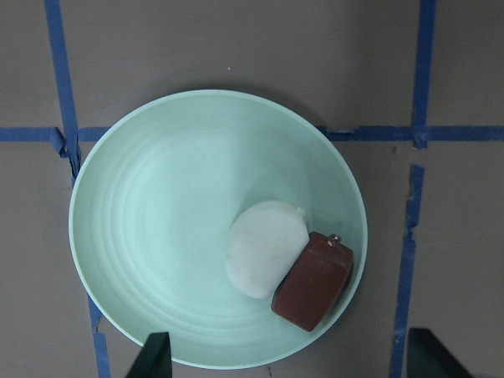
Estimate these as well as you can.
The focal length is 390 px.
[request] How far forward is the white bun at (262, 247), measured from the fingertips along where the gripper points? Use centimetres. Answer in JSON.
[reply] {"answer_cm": 9.8}
